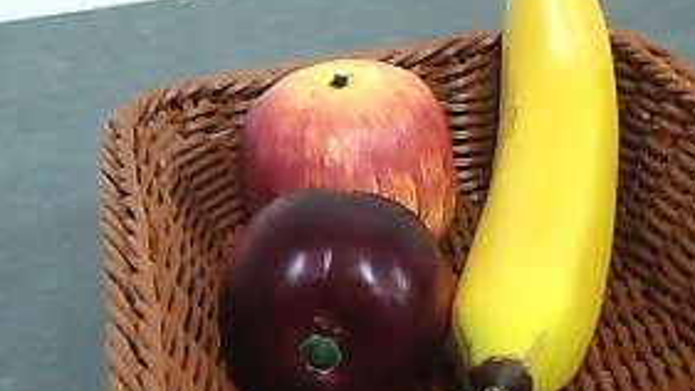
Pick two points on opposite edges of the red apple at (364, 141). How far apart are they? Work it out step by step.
True span ≈ 6.6 cm
Edges: (242, 127), (451, 152)
Apparent span = √((451 - 242)² + (152 - 127)²) = 210 px
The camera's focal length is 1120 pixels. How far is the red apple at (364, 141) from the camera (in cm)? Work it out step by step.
Distance from the camera = focal length × true span / apparent span = 1120 × 6.6 / 210 = 35.2 cm
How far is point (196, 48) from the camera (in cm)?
62.4
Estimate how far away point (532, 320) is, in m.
0.288
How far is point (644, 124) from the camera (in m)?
0.368
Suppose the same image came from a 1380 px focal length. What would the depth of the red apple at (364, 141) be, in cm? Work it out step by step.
Distance from the camera = focal length × true span / apparent span = 1380 × 6.6 / 210 = 43.4 cm
